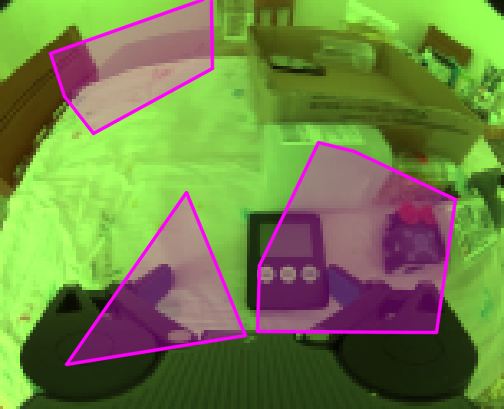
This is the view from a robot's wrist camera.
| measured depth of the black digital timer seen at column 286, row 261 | 14.5 cm |
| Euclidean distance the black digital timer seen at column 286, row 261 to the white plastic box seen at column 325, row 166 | 6.3 cm |
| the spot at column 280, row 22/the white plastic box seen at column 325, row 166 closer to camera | the white plastic box seen at column 325, row 166 |
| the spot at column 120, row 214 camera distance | 16.8 cm |
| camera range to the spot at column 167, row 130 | 22.1 cm |
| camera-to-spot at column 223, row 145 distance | 21.0 cm |
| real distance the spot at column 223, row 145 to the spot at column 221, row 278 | 12.1 cm |
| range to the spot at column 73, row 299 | 7.1 cm |
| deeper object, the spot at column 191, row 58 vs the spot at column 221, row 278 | the spot at column 191, row 58 |
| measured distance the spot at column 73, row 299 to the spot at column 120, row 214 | 10.7 cm |
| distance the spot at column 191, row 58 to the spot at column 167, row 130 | 23.6 cm |
